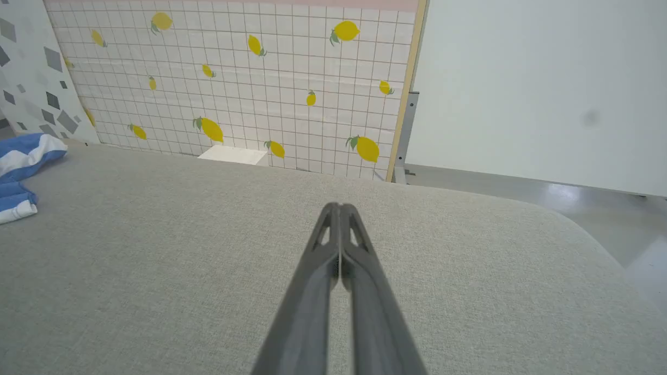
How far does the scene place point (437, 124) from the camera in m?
1.014

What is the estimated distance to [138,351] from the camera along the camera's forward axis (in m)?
0.204

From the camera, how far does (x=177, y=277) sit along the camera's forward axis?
259 mm

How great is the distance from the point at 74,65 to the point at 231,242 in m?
1.185

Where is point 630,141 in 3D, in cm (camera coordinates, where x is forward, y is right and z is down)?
(92.2, 105.8, -16.5)

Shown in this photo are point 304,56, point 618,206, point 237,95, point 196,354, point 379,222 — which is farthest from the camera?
point 618,206

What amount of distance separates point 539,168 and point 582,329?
98.7 cm

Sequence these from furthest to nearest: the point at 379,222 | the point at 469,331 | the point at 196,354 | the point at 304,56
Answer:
1. the point at 304,56
2. the point at 379,222
3. the point at 469,331
4. the point at 196,354

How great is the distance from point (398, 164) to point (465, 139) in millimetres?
263

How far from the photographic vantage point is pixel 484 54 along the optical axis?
0.867 metres

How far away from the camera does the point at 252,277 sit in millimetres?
265

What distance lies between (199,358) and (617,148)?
137.7 centimetres

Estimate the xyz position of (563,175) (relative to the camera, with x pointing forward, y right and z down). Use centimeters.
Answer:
(103.1, 89.0, -4.6)

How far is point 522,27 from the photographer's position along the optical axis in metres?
0.812

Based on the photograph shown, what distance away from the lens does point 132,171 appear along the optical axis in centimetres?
42.3

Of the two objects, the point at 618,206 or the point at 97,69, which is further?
the point at 618,206

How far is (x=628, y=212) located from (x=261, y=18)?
1.493 m

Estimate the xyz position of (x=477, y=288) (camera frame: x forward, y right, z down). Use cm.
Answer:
(27.5, 14.7, 10.3)

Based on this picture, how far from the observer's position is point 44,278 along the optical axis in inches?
9.76

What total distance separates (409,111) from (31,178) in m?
1.003

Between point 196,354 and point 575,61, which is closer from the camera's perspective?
point 196,354

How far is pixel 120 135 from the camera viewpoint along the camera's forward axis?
1086 mm
